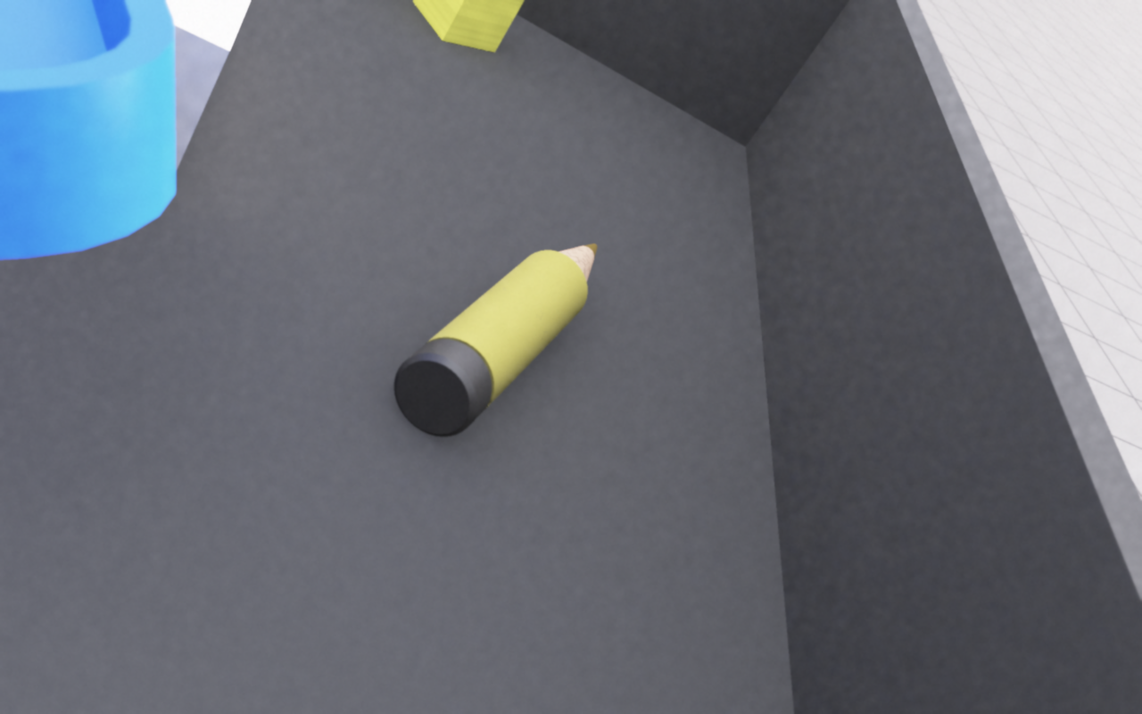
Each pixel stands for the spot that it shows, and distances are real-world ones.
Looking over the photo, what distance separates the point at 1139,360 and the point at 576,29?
24.6cm

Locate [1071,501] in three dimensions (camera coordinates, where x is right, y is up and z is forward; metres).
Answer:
(0.072, -0.021, 0.193)

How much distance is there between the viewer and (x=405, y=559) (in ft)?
0.704

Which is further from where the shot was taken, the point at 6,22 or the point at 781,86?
the point at 781,86

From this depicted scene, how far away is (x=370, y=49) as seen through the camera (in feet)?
1.144

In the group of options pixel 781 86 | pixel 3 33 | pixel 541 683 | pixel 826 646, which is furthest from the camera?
pixel 781 86

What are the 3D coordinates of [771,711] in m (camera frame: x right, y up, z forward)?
(0.035, -0.062, 0.233)

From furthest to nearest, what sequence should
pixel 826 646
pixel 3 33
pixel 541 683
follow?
pixel 826 646 > pixel 541 683 > pixel 3 33

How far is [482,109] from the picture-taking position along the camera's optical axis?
357 mm

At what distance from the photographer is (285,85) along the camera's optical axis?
311mm

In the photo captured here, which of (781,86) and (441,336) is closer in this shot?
(441,336)

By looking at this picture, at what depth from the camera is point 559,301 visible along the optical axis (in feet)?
0.890

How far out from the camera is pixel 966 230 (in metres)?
0.265

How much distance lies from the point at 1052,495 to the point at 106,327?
0.150 meters

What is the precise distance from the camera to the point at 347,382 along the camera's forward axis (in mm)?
241

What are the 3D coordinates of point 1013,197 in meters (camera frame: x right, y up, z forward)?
(0.190, 0.068, 0.578)

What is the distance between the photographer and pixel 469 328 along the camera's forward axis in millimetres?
245

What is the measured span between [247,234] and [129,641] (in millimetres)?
102

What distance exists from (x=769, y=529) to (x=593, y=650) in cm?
6.7

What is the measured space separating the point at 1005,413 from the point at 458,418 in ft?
0.303

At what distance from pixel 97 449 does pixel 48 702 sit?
4.5cm

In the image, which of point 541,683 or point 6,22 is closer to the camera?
point 6,22

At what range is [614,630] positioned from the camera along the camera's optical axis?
22.8 centimetres
